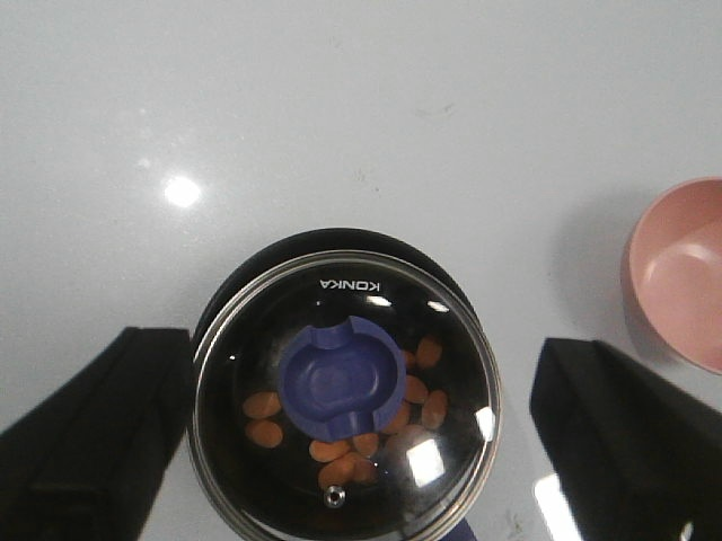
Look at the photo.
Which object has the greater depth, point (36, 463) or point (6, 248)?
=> Point (6, 248).
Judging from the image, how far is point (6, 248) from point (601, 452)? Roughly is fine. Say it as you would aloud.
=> Forty-five centimetres.
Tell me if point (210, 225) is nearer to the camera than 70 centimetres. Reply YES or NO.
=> YES.
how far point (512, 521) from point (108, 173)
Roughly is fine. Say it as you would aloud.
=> Thirty-nine centimetres.
